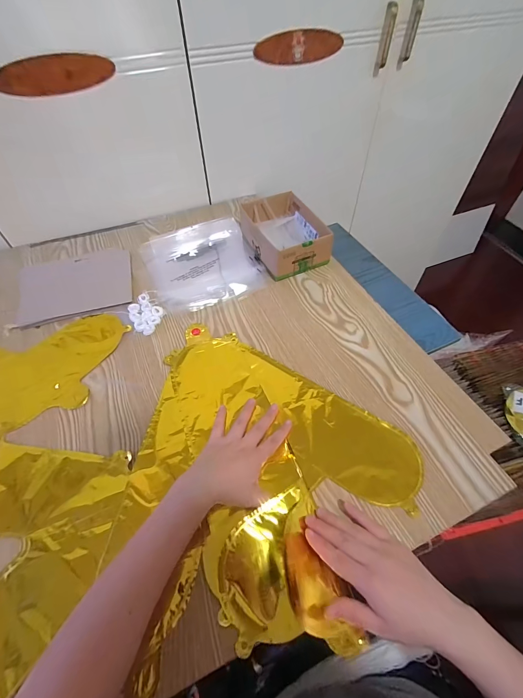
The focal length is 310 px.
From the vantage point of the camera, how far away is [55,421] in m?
0.449

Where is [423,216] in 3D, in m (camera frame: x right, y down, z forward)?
(0.702, -0.574, 1.348)

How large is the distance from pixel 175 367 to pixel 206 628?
31.9 centimetres

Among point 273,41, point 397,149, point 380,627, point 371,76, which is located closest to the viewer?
point 380,627

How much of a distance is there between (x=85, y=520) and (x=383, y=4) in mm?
1090

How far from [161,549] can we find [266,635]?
0.132 meters

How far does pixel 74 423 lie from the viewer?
447mm

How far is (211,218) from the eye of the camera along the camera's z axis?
0.769 m

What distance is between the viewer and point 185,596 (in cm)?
32.5

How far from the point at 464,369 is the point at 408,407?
0.426 meters

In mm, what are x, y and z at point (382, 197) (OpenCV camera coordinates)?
(546, -683, 1403)

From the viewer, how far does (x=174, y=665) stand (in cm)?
29.3

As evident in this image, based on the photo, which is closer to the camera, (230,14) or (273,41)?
(273,41)

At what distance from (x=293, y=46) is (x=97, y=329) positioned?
68.9 centimetres

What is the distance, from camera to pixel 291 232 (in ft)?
2.206

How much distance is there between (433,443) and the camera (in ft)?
1.366

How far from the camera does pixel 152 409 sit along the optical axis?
0.456m

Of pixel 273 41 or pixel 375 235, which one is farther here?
pixel 375 235

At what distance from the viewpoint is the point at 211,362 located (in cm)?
49.8

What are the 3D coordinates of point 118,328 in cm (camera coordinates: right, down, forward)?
(-25.0, -3.6, 54.2)

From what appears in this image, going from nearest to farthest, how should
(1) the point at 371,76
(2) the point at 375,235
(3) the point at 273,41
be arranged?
1. (3) the point at 273,41
2. (1) the point at 371,76
3. (2) the point at 375,235

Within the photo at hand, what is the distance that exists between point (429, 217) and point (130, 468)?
1.473 metres
